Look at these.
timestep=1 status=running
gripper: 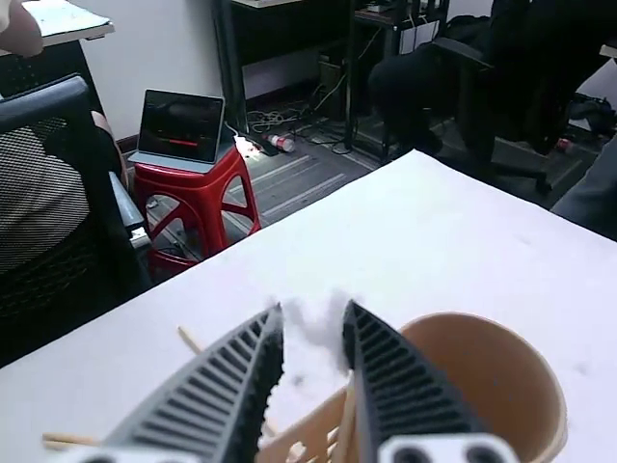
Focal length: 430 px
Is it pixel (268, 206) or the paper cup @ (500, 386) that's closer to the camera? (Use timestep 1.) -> paper cup @ (500, 386)
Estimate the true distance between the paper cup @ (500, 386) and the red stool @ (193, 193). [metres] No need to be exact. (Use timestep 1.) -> 1.2
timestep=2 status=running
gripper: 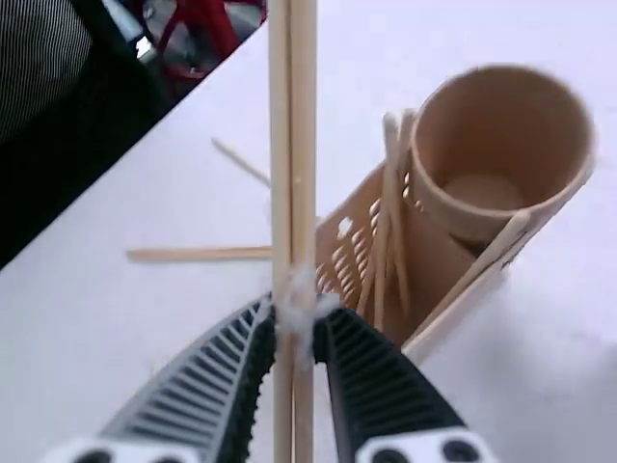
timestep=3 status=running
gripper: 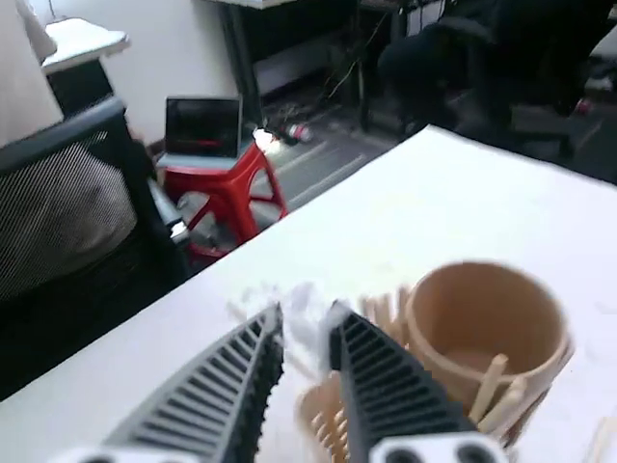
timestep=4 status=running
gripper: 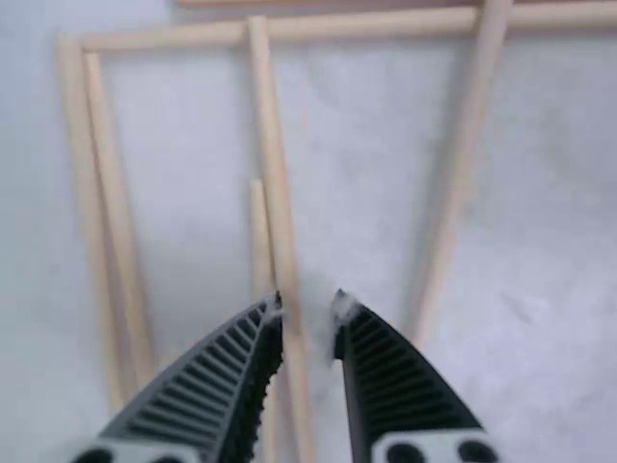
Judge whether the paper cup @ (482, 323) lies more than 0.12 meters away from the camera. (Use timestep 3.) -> Yes.
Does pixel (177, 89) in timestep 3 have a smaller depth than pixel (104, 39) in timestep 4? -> No.
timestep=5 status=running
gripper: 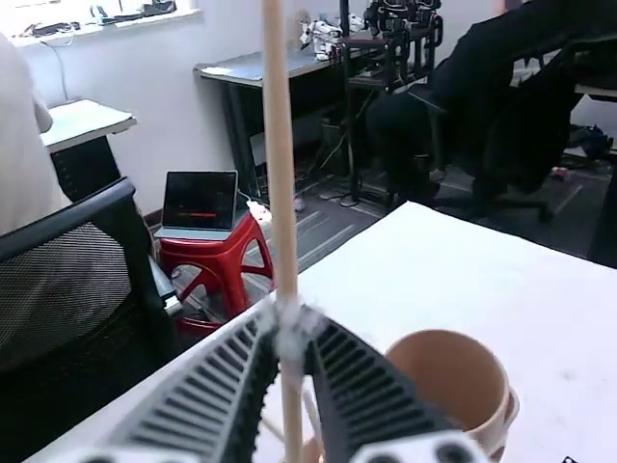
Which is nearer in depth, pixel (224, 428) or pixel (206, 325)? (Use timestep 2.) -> pixel (224, 428)
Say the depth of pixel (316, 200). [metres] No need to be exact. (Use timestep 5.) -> 2.5
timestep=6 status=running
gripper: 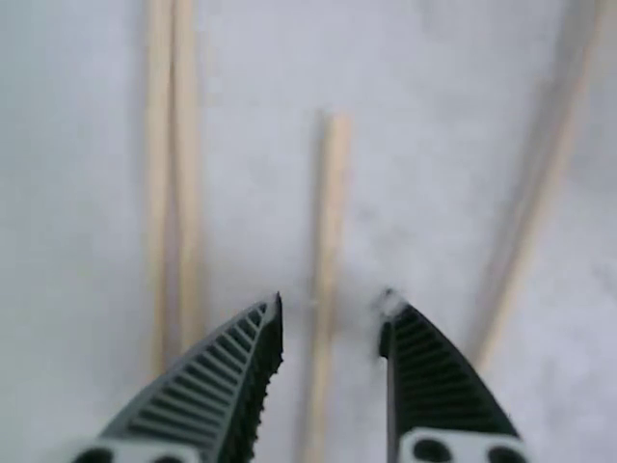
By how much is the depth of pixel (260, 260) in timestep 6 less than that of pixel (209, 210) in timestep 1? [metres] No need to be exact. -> 1.2
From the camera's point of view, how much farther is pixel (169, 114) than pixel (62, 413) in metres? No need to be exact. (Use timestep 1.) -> 0.9
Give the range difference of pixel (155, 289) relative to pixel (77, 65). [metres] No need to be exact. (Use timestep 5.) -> -1.2
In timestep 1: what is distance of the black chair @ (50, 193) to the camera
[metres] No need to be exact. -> 0.6
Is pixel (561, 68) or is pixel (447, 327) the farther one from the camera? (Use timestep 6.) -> pixel (447, 327)
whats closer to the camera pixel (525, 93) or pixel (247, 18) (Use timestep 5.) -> pixel (525, 93)
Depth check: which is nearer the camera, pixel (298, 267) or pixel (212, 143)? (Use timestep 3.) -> pixel (298, 267)
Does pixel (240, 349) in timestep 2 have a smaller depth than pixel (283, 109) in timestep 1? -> Yes.
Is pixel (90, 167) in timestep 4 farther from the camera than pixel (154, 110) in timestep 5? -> No.
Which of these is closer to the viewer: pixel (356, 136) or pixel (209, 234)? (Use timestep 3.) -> pixel (209, 234)
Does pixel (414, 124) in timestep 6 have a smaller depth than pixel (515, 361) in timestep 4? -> Yes.
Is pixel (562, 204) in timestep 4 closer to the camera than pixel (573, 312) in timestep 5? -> Yes.
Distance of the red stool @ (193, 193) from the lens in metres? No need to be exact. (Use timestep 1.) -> 1.3
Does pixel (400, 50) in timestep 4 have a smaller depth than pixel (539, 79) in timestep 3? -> Yes.
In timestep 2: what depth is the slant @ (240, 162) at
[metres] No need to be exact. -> 0.4
